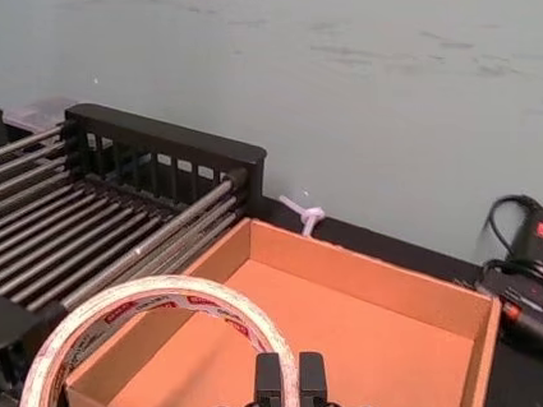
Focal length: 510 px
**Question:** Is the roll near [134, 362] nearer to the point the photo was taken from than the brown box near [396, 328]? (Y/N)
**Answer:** Y.

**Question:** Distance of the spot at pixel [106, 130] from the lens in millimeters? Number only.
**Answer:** 465

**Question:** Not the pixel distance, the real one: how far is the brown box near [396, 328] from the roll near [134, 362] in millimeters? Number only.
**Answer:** 184

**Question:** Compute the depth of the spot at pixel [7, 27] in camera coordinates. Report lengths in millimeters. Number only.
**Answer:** 657

